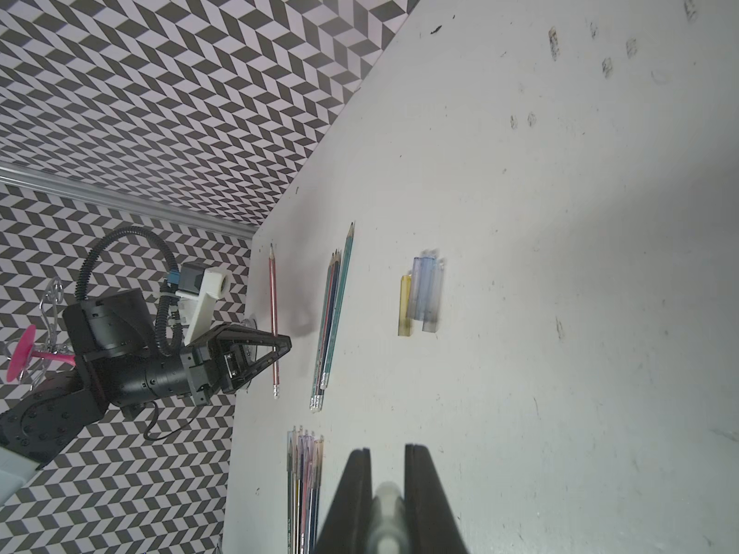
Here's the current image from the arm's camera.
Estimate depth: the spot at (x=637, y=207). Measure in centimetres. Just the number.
13.9
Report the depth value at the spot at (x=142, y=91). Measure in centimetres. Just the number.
45.0
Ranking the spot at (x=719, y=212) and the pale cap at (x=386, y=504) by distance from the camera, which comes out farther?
spot at (x=719, y=212)
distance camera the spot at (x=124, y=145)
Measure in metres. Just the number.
0.551
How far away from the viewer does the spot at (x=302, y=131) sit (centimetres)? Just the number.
50.9
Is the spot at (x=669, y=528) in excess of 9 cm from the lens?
Yes.
